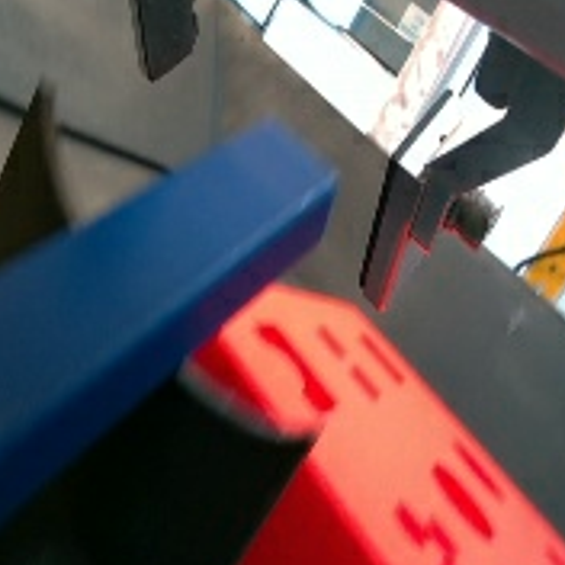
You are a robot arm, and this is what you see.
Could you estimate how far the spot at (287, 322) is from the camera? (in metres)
0.256 m
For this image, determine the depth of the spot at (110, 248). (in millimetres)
120 mm
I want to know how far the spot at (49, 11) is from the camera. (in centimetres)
36.8 cm
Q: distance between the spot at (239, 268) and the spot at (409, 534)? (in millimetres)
107 mm
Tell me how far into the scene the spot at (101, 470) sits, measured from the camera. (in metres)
0.138 m
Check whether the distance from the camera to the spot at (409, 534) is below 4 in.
Nope
